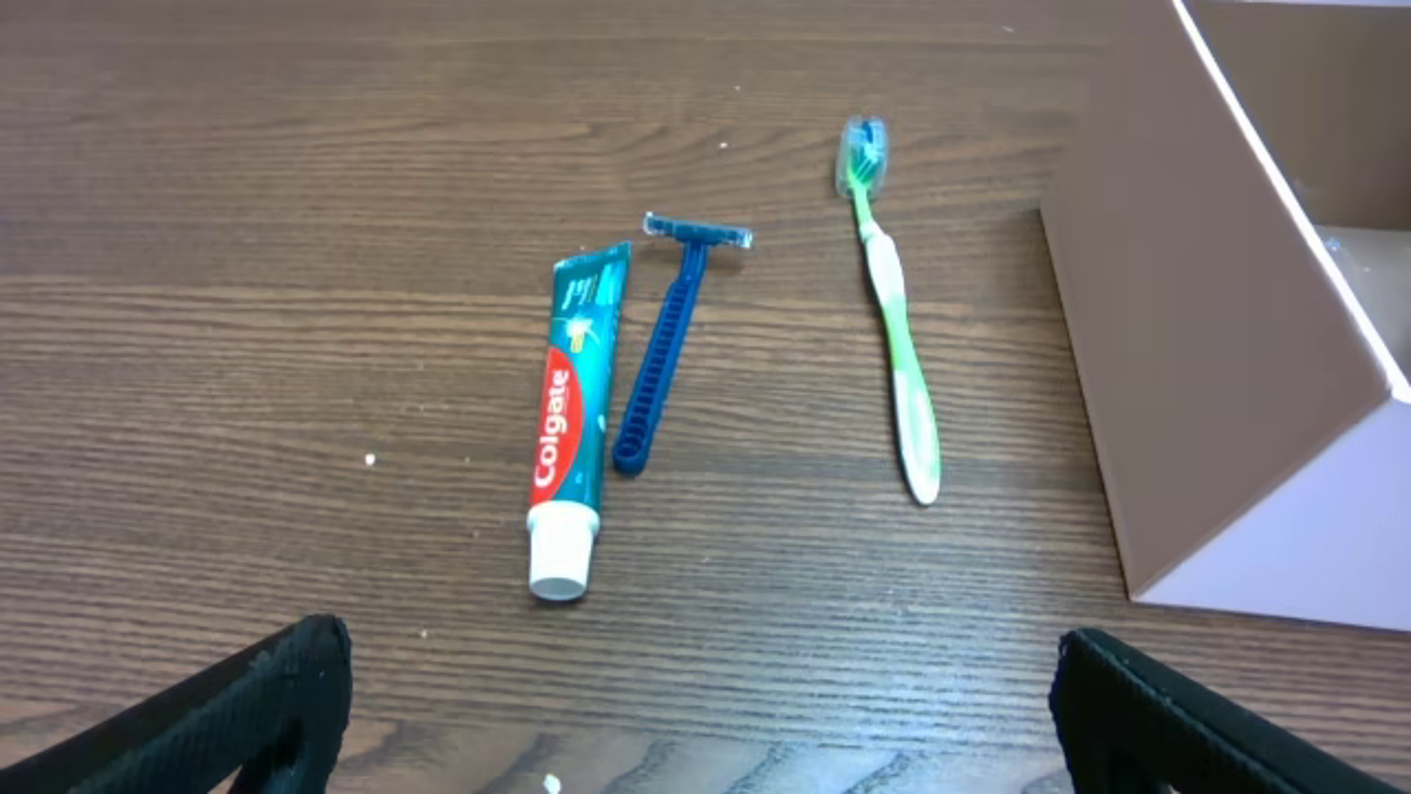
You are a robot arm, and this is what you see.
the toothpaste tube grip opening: 2.0 centimetres
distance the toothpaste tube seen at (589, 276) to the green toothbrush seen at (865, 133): 14.1 centimetres
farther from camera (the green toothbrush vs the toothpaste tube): The green toothbrush
